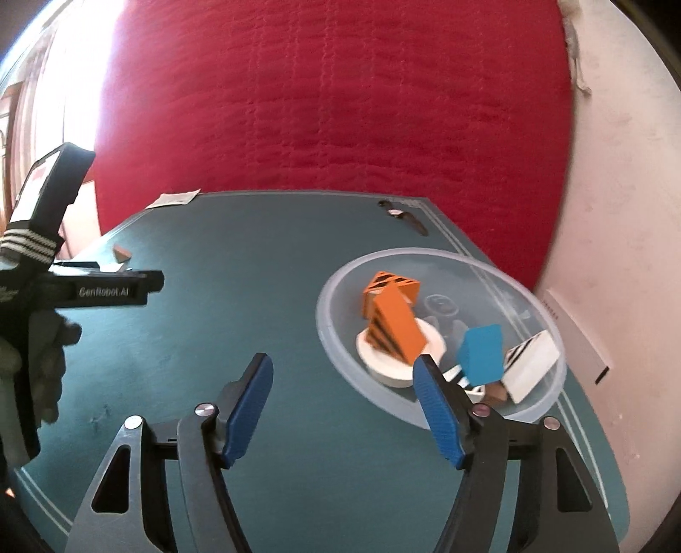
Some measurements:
**what depth is the point at (165,138) at
Measure in millimetres. Tell me briefly.**
The camera is 547 mm from the point at (165,138).

**Along the viewing direction, how far away is the point at (491,169), in millimetres? Tell me briefly.**
Approximately 576 mm.

**Which is the more distant of the point at (411,300) and the point at (204,203)? Tell me briefly.**
The point at (204,203) is further away.

**What's the z-distance of the point at (484,381) from the camera, in millimetres? Tell me briefly.**
Roughly 144 mm.

